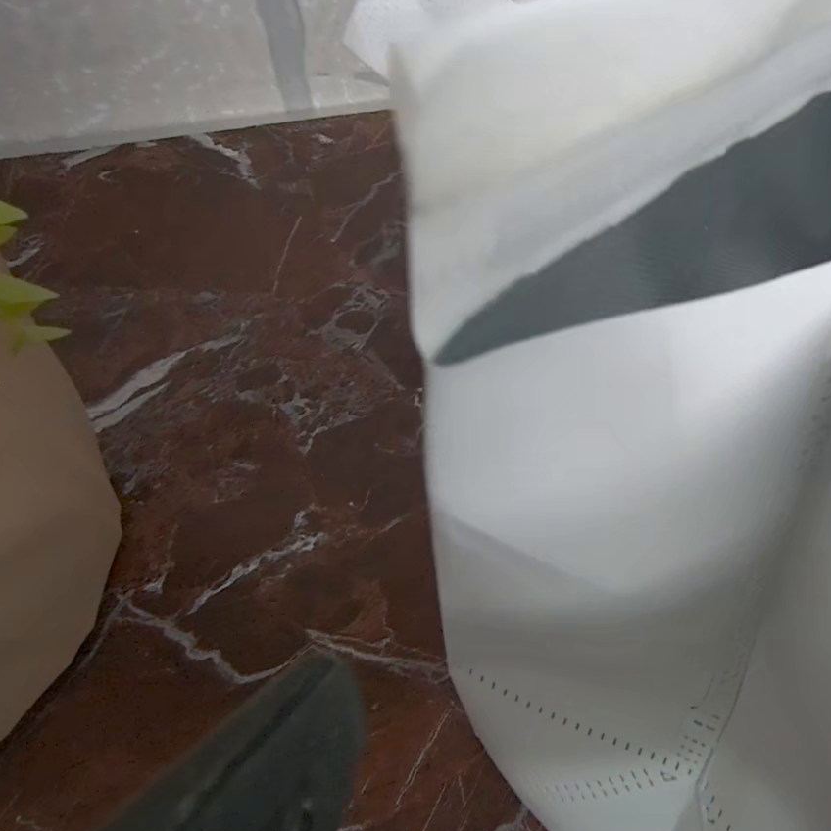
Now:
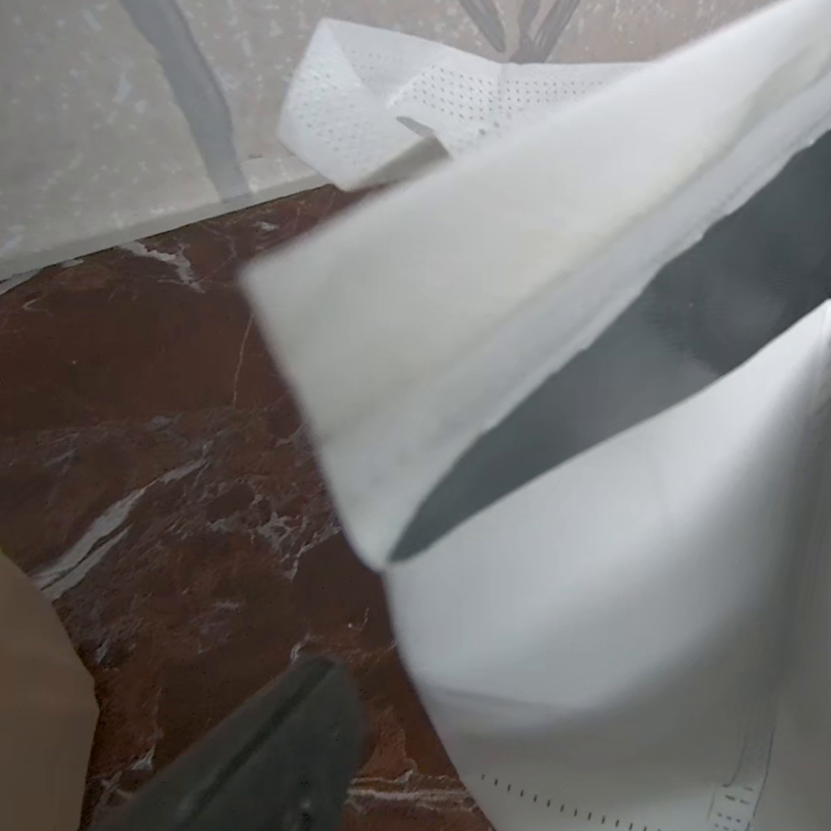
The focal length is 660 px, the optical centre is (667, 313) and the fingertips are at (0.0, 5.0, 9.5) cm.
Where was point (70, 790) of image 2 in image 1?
[89, 595]
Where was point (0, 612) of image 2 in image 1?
[55, 414]
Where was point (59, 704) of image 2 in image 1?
[91, 517]
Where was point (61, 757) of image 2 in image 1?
[85, 565]
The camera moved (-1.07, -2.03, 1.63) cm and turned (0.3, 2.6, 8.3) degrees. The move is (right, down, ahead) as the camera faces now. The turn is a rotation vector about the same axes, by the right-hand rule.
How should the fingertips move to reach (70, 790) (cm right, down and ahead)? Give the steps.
In image 1: (89, 595)
Lens distortion: small, but non-square pixels can throw off triangulation
Depth ~ 22.8 cm
Right of the camera ~ -20.8 cm
Down from the camera ~ 15.5 cm
From the fingertips = (right, down, depth) - fingertips = (-20.8, 15.5, 22.8) - (0.0, 5.0, 9.5) = (-20.8, 10.5, 13.3) cm
Is that point where the fingertips would close? no
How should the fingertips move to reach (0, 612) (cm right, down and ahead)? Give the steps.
In image 1: (55, 414)
Lens distortion: small, but non-square pixels can throw off triangulation
Depth ~ 19.0 cm
Right of the camera ~ -19.3 cm
Down from the camera ~ 8.1 cm
From the fingertips = (right, down, depth) - fingertips = (-19.3, 8.1, 19.0) - (0.0, 5.0, 9.5) = (-19.3, 3.1, 9.5) cm
Is that point where the fingertips would close? no
